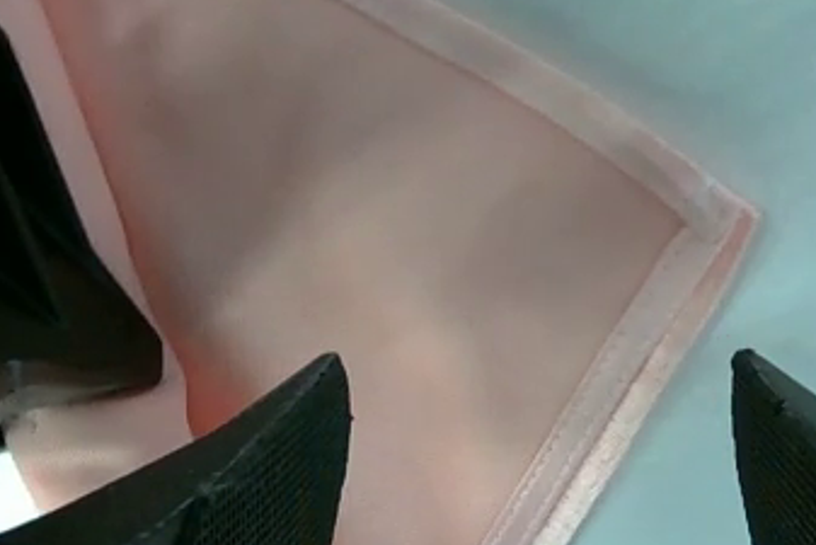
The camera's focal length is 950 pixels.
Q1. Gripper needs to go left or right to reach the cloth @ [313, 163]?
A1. left

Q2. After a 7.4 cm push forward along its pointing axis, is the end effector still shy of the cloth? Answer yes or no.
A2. no

